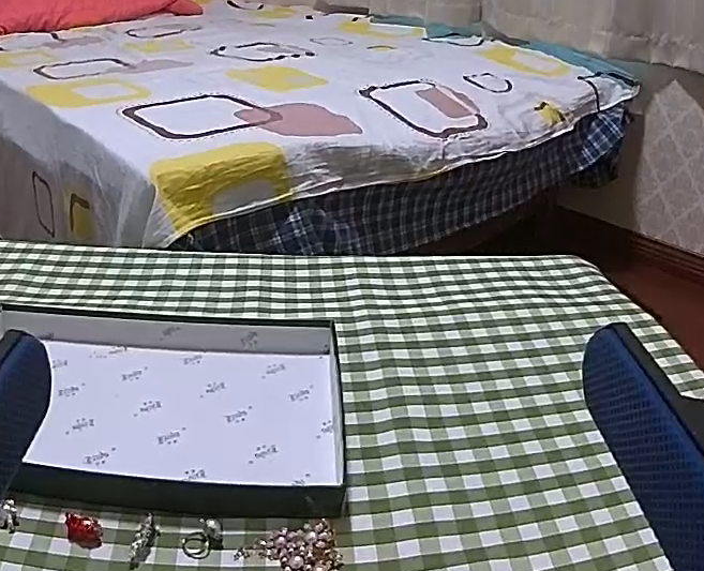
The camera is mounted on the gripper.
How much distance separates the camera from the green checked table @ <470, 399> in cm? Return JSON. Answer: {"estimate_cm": 57.4}
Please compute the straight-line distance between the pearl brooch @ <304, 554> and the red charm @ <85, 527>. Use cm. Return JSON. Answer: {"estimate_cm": 14.6}
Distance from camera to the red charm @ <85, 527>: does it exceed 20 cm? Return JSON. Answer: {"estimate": true}
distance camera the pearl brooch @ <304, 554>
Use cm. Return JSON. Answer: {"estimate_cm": 40.7}
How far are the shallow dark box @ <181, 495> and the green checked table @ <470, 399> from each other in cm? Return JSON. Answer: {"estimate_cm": 26.6}
